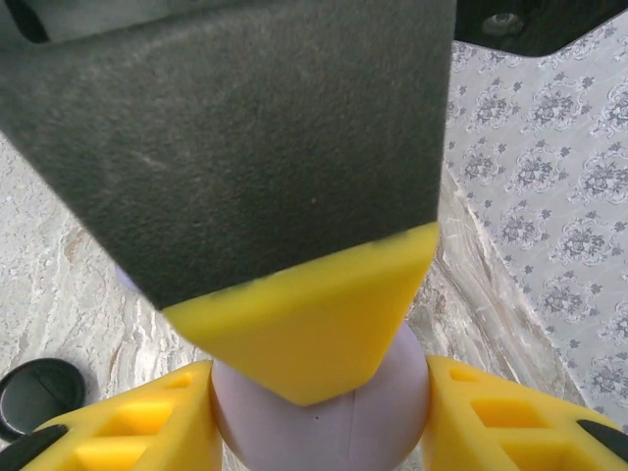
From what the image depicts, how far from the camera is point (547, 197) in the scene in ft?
1.742

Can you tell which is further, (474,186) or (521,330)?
(474,186)

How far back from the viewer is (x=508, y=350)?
478mm

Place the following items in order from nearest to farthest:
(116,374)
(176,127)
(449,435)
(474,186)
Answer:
(176,127), (449,435), (116,374), (474,186)

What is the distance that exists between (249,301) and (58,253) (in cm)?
30.7

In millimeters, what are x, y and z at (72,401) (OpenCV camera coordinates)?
(-154, 105, 239)

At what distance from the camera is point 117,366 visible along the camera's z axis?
0.272 metres

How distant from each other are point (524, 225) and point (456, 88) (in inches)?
9.50

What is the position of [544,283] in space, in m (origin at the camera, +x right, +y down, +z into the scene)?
(0.329, 0.069, 0.549)

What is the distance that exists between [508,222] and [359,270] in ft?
1.973

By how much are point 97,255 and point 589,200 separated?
0.563m

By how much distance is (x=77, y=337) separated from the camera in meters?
0.269

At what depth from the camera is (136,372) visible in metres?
0.276

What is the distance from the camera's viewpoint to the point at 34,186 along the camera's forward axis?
11.96 inches

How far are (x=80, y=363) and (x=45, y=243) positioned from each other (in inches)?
3.79

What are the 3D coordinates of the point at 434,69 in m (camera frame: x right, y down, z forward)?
(0.012, -0.017, 0.039)

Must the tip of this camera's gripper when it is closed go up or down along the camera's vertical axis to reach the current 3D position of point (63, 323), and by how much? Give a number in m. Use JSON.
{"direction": "down", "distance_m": 0.027}

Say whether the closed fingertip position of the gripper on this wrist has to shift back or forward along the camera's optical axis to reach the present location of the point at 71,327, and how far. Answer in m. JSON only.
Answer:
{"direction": "forward", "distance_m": 0.176}

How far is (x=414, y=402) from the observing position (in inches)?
3.08

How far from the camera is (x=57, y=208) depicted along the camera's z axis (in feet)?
0.997

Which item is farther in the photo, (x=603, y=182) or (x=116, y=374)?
(x=603, y=182)

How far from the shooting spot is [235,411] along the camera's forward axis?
0.076 m

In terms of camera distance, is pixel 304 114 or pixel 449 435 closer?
pixel 304 114

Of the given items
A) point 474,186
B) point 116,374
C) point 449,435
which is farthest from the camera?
point 474,186

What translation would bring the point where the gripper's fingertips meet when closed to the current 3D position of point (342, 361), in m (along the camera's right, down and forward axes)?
(0.003, -0.015, -0.030)

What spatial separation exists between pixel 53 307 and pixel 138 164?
0.296m

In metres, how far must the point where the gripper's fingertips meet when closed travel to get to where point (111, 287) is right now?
0.257
